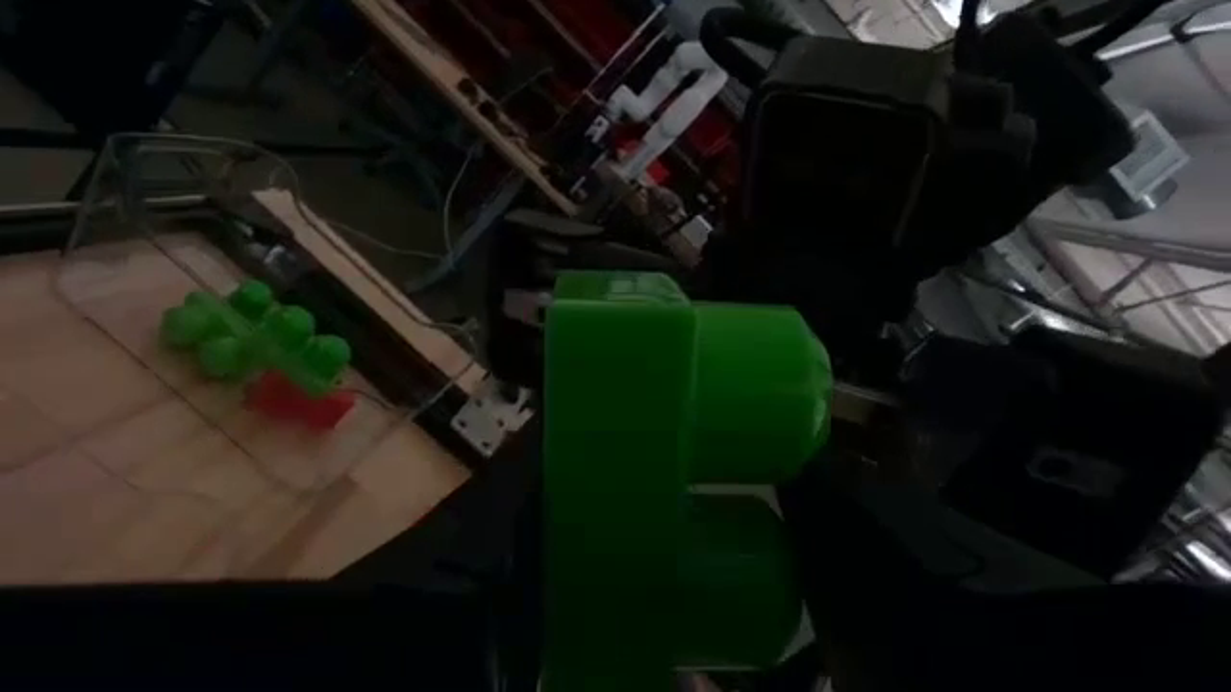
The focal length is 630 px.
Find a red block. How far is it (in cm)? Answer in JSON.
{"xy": [276, 396], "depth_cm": 45.0}
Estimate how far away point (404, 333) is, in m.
0.657
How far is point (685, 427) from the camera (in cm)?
7.8
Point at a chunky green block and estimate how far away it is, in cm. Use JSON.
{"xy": [251, 335], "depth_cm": 43.6}
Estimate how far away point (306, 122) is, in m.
2.916
